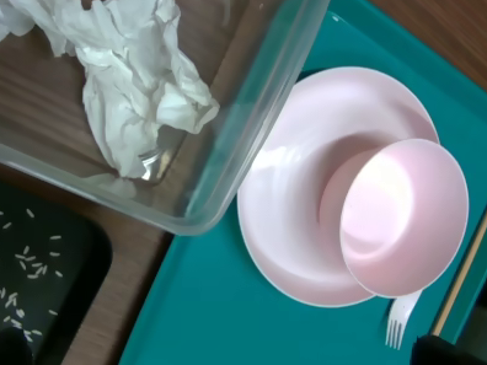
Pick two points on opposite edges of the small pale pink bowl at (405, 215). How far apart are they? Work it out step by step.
Actual size ≈ 12.1 cm
Edge pixels: (403, 140), (403, 295)
Size in pixels = 295 − 140 = 155 px
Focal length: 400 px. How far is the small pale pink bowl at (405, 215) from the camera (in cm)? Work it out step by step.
Distance from the camera = focal length × actual size / size in pixels = 400 × 12.1 / 155 = 31.2 cm
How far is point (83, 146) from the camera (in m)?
0.26
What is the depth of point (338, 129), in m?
0.32
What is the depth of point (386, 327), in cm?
36.9
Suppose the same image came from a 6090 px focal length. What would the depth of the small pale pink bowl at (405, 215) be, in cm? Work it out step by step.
Distance from the camera = focal length × actual size / size in pixels = 6090 × 12.1 / 155 = 475.4 cm
